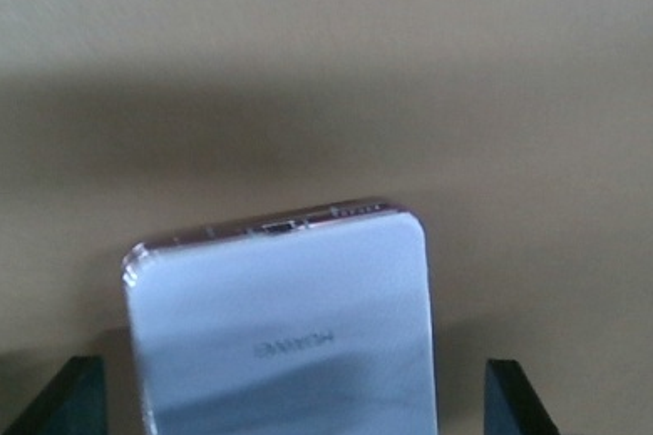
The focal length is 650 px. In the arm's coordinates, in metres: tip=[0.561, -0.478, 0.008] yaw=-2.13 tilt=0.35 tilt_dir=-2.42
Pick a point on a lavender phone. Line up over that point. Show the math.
Lavender phone: pixel (283, 367)
Spot straight below the gripper: (296, 374)
Error right in the picture: about -0.007 m
Error up in the picture: about 0.011 m
Picture right, in the arm's axes = (cos(yaw), sin(yaw)) = (cos(-2.13), sin(-2.13)) = (-0.531, -0.848)
Picture up, in the arm's axes = (-sin(yaw), cos(yaw)) = (0.848, -0.531)
Move = error right * picture right + error up * picture up = -0.007 * (-0.531, -0.848) + 0.011 * (0.848, -0.531) = (0.013, 0.000) m
New position = tip + move = (0.561, -0.478) + (0.013, 0.000) = (0.574, -0.478) m
Length of the move = sqrt(0.013^2 + 0.000^2) = 0.013 m
Lined up already (within 0.02 m)? 0.013 < 0.02, so yes
